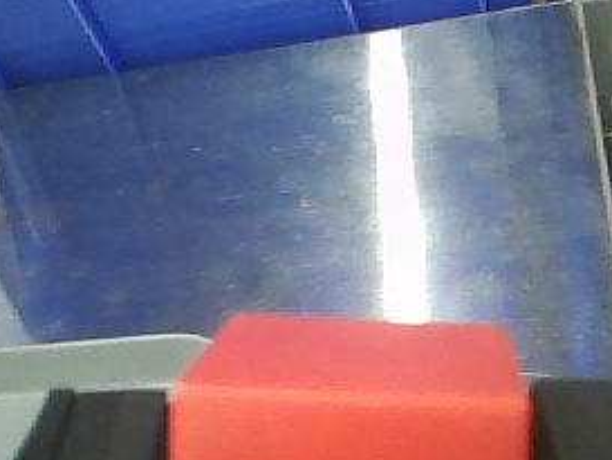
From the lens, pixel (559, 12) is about 50.8 cm away.
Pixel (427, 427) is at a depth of 10.4 cm.
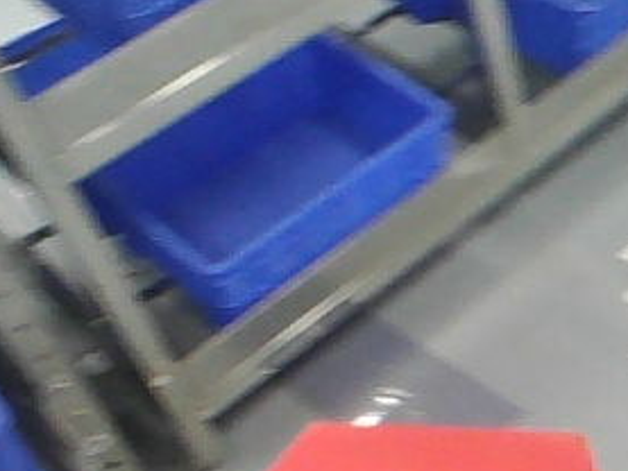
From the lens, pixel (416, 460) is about 11.4 cm away.
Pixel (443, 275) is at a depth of 165.5 cm.
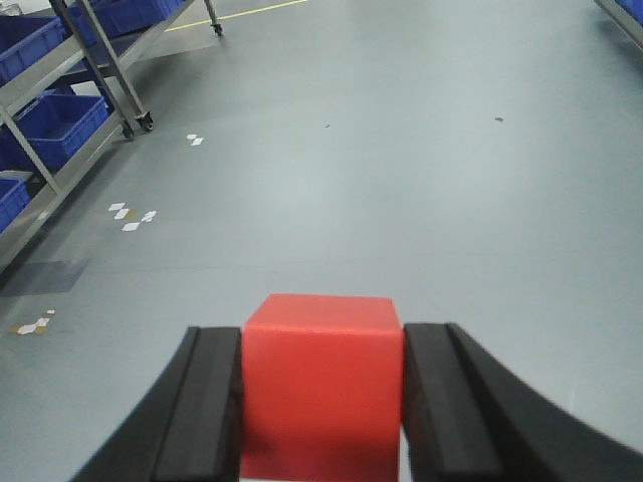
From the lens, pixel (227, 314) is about 154.5 cm away.
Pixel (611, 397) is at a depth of 108.8 cm.
